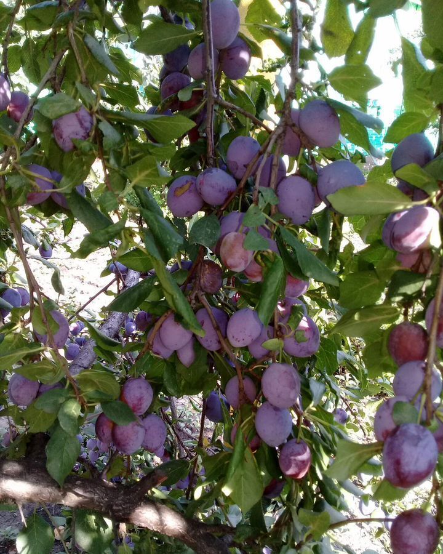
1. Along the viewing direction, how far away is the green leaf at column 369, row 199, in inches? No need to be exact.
22
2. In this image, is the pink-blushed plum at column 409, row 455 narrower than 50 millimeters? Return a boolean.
true
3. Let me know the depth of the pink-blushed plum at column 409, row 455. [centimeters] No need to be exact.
51
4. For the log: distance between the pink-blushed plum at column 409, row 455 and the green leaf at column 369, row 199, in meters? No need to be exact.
0.19
